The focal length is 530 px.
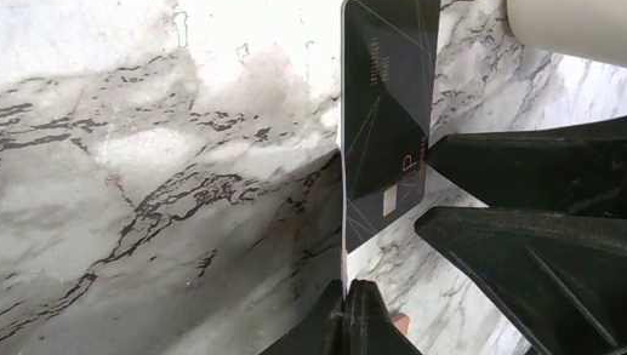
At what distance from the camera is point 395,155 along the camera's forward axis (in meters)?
0.192

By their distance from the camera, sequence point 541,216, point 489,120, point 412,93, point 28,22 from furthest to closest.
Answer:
point 489,120 → point 412,93 → point 541,216 → point 28,22

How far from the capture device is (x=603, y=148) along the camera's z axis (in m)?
0.189

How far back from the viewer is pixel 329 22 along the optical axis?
0.146 meters

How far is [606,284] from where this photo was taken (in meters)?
0.166

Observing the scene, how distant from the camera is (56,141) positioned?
0.101 m

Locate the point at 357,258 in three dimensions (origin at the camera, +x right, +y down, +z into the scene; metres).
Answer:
(0.016, 0.030, 0.193)

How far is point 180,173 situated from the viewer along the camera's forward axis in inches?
4.83

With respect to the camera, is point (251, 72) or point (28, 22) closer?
point (28, 22)

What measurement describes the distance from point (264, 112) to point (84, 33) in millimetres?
48

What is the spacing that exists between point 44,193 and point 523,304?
15.5 centimetres

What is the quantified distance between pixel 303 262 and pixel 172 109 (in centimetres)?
7.1

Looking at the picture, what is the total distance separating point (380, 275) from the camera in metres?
0.211

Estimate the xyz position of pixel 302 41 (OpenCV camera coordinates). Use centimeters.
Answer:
(-0.2, -3.5, 14.0)

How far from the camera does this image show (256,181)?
0.142 m

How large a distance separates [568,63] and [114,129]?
29.9cm

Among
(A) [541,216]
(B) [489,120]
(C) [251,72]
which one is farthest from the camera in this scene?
(B) [489,120]

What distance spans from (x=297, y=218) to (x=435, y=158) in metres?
0.075

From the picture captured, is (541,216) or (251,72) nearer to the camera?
(251,72)

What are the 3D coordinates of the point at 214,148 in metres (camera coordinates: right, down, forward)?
(-0.023, -0.007, 0.128)

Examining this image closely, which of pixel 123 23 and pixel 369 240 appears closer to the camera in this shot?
pixel 123 23

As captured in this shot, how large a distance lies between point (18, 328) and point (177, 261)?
3.5 centimetres

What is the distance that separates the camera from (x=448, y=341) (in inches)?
11.88
